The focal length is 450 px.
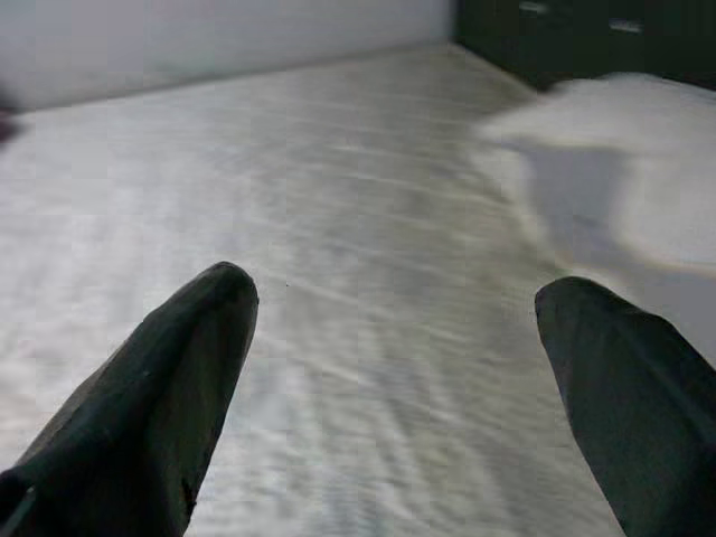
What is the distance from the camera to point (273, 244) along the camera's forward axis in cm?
67.2

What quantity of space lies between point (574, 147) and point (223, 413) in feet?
1.94

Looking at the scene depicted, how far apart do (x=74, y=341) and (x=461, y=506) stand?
480 millimetres

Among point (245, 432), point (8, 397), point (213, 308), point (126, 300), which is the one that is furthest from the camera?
point (126, 300)

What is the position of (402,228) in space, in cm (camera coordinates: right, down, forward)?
(6.4, -5.5, 67.9)

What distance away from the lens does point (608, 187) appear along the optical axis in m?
0.51

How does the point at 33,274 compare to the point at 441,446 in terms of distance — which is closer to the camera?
the point at 441,446

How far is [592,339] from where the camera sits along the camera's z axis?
0.08 meters

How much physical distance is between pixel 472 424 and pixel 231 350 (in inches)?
15.30

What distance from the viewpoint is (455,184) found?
2.509ft

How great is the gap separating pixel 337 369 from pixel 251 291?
0.41 metres

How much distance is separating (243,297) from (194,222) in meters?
0.69

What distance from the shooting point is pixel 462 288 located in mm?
575

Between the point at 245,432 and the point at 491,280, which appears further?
the point at 491,280

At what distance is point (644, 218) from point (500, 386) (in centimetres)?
22.3

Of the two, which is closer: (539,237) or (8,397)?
(8,397)

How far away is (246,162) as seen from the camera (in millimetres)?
881

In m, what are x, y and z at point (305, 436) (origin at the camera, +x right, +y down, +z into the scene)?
(-0.051, 0.163, 0.431)

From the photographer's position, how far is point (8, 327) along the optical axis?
58.2 cm

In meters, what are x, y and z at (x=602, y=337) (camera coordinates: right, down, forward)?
(0.043, 0.013, 0.080)

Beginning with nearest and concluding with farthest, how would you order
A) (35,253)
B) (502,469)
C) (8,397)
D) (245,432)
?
(502,469), (245,432), (8,397), (35,253)

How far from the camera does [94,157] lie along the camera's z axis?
3.135 feet

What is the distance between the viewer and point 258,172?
2.776 ft
